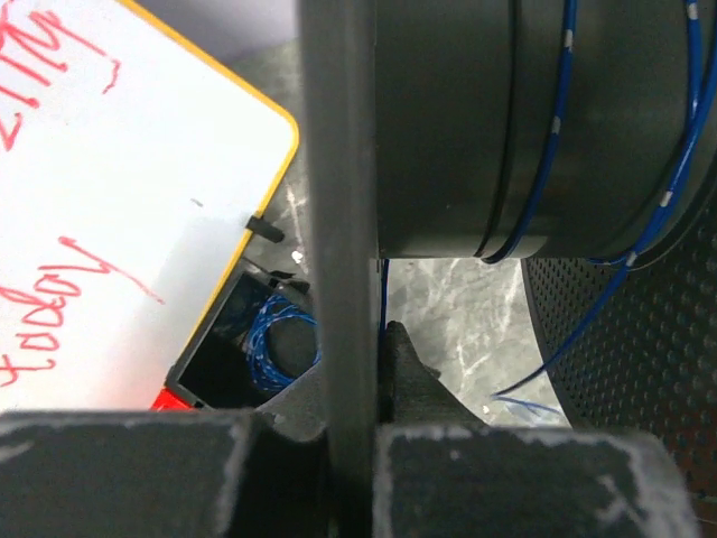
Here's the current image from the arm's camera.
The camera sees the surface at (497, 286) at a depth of 41.5 centimeters.
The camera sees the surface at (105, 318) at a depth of 39.8 centimeters.
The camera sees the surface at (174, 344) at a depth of 43.9 centimeters.
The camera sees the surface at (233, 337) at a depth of 43.2 centimeters.
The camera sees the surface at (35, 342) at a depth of 37.5 centimeters.
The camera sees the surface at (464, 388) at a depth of 41.6 centimeters.
